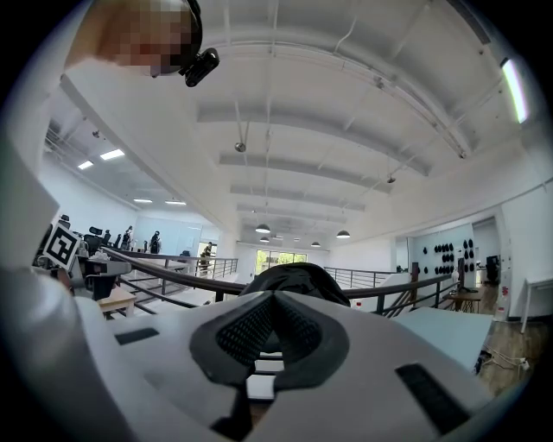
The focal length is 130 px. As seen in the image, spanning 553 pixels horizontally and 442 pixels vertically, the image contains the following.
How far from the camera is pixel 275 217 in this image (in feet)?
21.912

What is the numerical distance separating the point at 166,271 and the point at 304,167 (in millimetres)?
3632

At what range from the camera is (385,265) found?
12.111ft

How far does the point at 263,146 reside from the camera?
2793 mm

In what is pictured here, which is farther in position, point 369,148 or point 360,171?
point 360,171

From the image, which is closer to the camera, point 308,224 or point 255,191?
point 255,191

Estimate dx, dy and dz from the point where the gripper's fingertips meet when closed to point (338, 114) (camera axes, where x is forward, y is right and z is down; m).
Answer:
(1.649, 1.093, -2.022)

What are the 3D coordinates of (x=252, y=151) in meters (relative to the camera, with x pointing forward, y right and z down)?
(2.974, -0.596, -1.863)

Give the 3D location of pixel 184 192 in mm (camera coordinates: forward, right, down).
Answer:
(2266, -1851, -665)

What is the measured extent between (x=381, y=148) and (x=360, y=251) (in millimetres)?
4297

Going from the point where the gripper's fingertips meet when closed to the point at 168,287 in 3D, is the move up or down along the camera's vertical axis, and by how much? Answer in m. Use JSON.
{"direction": "down", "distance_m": 1.279}

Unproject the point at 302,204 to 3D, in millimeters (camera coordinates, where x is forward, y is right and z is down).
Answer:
(5325, 1093, -906)

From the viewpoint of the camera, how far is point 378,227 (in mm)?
4182

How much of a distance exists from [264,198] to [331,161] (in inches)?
113.16

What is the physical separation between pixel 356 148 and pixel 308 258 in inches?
244.02

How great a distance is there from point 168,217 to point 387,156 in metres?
8.129

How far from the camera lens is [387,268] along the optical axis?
3.593 m

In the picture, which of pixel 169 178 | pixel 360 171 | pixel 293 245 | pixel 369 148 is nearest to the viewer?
pixel 169 178

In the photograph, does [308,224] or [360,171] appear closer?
[360,171]

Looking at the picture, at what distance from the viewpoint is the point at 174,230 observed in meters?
5.121

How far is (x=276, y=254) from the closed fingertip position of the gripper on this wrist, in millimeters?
7205

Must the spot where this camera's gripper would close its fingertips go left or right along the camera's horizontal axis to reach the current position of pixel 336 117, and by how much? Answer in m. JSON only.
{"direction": "right", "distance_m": 1.088}

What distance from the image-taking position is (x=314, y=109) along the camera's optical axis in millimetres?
1754

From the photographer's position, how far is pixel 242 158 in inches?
128.80

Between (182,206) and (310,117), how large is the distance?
556.2 cm

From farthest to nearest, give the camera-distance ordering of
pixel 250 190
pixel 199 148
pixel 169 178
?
pixel 250 190 > pixel 199 148 > pixel 169 178

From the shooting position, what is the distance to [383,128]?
5.669 feet
